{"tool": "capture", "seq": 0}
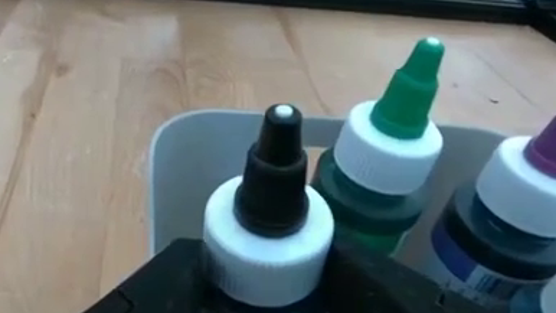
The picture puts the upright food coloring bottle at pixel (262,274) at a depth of 8.7 centimetres.
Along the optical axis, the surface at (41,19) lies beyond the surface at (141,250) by 12.1 centimetres.
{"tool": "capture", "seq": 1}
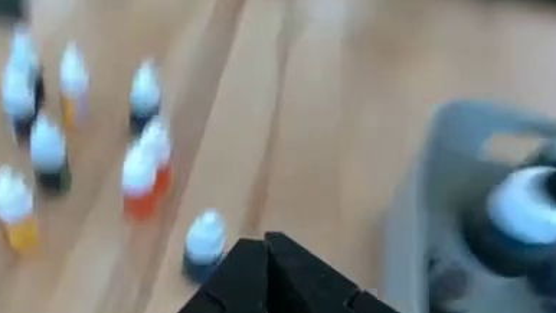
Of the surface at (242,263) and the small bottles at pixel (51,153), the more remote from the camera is the small bottles at pixel (51,153).
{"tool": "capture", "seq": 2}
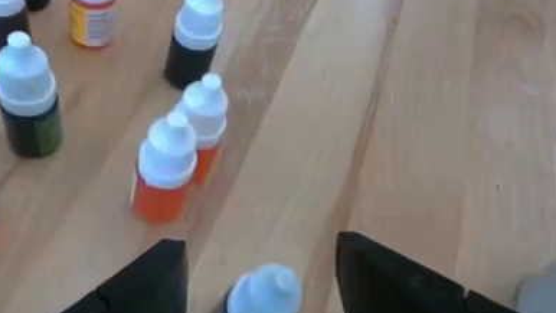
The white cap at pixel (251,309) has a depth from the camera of 11.8 centimetres.
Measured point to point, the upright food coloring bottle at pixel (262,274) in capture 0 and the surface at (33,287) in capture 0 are 11.7 centimetres apart.
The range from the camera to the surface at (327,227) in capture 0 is 9.6 centimetres.
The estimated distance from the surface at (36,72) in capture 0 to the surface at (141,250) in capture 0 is 14.5 centimetres.
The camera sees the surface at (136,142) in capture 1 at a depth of 28.7 centimetres.
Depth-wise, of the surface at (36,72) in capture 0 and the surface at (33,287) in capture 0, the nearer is the surface at (33,287) in capture 0.
